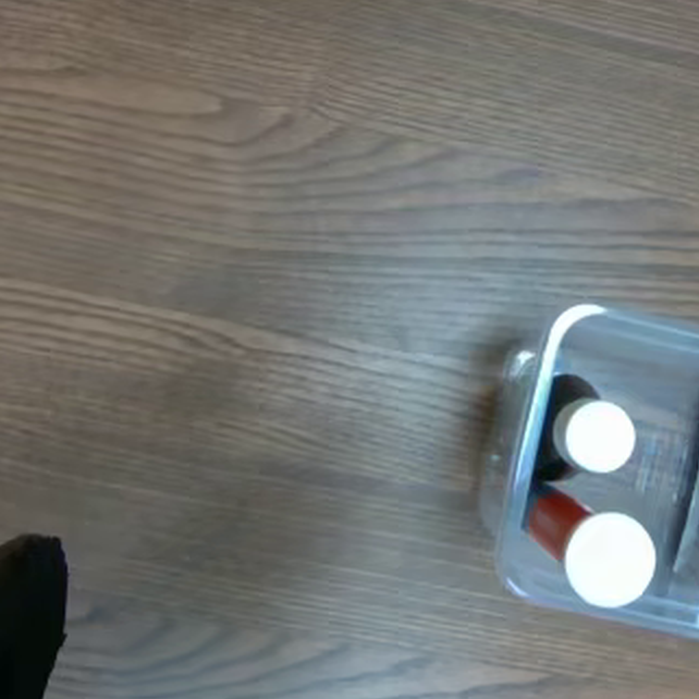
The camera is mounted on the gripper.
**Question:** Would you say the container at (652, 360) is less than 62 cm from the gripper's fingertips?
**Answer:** Yep.

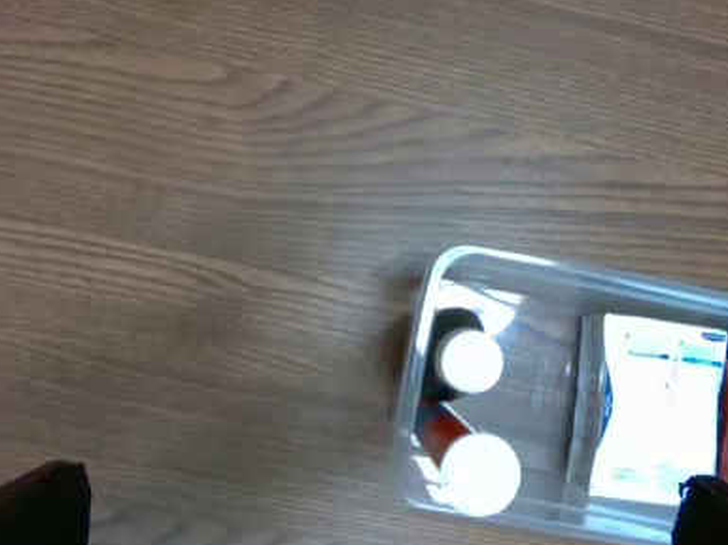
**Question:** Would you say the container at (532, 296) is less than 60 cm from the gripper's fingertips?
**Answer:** Yep.

